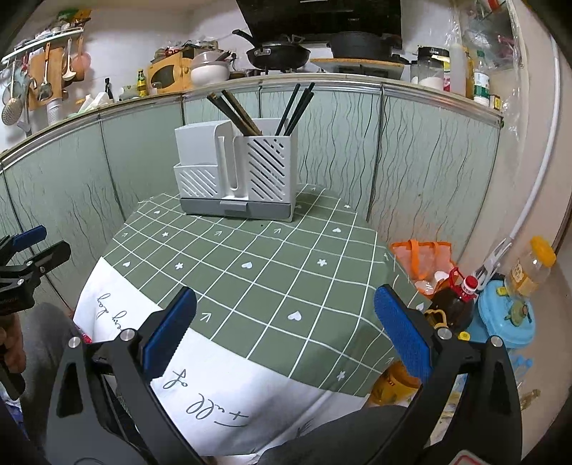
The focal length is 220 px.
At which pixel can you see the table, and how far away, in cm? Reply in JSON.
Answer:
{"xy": [268, 272], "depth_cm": 30.7}

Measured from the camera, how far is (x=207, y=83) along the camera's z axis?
31.19 inches

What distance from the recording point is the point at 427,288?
555mm

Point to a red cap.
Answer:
[469,282]

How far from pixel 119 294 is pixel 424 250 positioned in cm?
80.4

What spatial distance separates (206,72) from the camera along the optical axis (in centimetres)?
75.3

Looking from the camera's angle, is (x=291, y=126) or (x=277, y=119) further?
(x=277, y=119)

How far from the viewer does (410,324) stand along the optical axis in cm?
7.4

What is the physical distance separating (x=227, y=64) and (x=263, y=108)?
358 mm

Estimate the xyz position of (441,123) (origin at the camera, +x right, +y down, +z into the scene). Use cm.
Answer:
(49.6, -33.0, 50.2)

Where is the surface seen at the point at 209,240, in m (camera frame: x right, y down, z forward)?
(-0.130, 0.020, 0.372)

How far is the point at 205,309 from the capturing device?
0.252m

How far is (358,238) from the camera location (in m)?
0.371

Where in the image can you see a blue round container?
[508,315]

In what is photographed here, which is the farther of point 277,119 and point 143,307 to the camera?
point 277,119

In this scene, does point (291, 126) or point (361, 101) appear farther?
point (361, 101)

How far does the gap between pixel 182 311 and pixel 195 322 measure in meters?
0.172

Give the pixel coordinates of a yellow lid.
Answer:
(543, 251)

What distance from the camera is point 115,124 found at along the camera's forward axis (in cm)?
60.9

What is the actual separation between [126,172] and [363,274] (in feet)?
3.091

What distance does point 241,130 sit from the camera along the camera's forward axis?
0.333 meters
